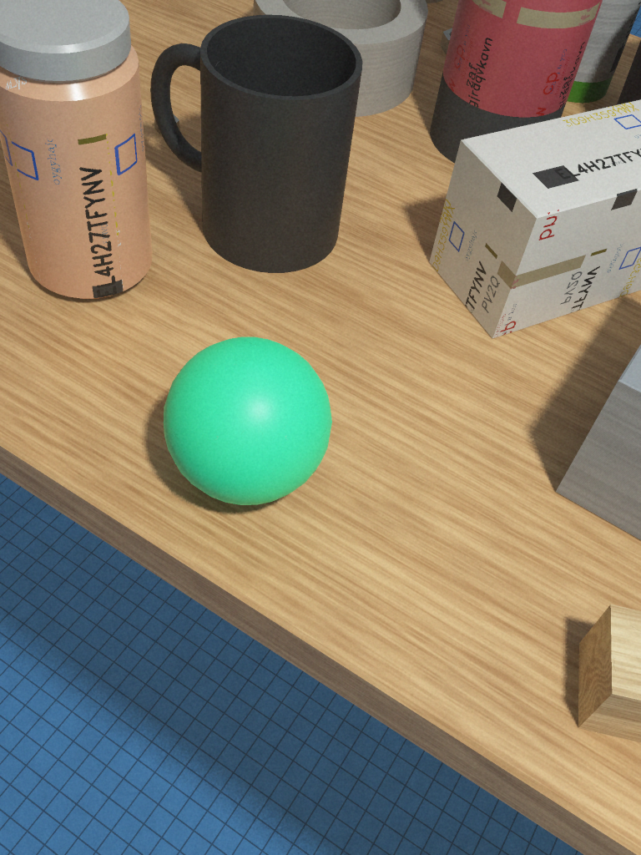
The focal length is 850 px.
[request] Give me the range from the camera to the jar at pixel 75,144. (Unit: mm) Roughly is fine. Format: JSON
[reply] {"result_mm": 347}
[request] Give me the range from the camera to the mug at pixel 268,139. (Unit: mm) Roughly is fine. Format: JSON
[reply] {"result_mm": 383}
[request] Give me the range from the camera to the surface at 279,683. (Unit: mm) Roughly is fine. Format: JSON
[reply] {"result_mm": 1088}
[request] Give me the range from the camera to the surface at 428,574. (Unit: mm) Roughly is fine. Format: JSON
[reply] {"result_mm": 344}
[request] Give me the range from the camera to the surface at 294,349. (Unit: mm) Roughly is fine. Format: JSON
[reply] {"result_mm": 413}
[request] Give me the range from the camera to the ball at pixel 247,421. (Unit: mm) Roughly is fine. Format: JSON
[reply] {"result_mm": 307}
